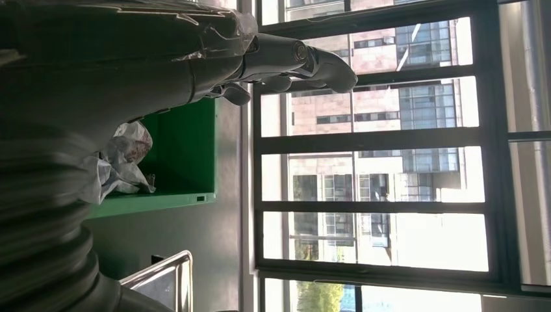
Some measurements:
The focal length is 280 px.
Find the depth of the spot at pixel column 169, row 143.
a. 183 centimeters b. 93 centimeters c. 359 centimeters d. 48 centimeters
d.
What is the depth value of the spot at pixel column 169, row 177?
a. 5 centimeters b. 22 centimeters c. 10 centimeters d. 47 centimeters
d.
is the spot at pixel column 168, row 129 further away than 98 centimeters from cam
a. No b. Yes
a.
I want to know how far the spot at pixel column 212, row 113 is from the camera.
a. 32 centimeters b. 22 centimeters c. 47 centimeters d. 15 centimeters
c.
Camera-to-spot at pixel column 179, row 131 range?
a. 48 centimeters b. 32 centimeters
a.
